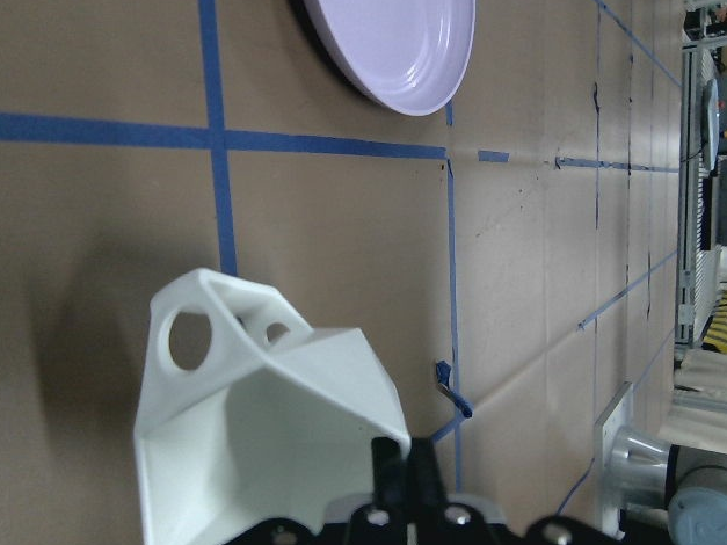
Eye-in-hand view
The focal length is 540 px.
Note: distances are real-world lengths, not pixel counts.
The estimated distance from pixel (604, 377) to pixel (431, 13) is 29.8 inches.
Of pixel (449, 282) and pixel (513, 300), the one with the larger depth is pixel (513, 300).
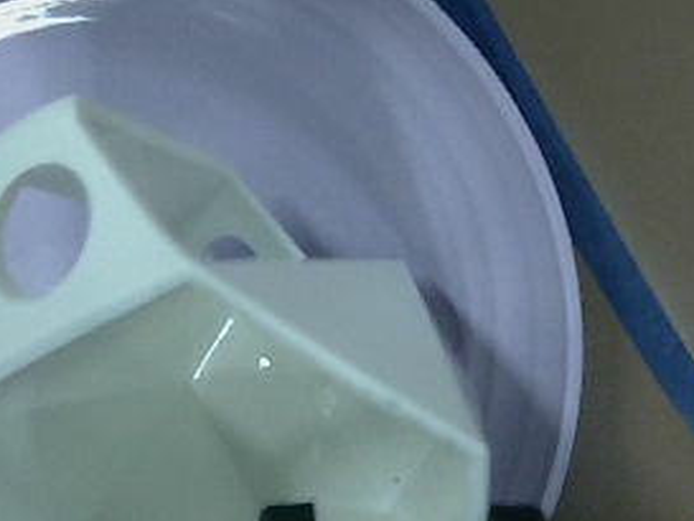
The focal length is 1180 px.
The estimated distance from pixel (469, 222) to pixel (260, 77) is 2.2 inches.
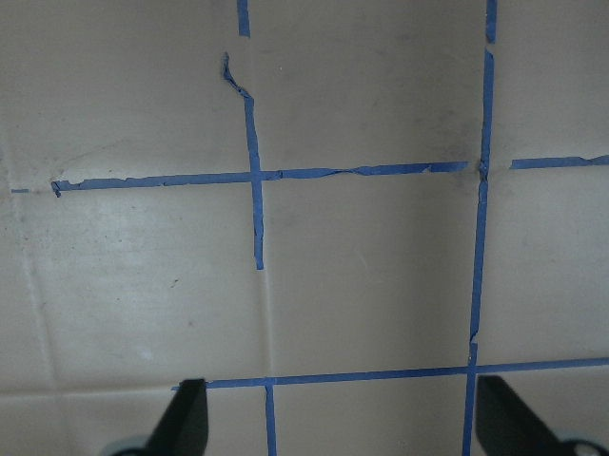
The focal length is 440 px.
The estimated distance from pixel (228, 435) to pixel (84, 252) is 10.7 inches.
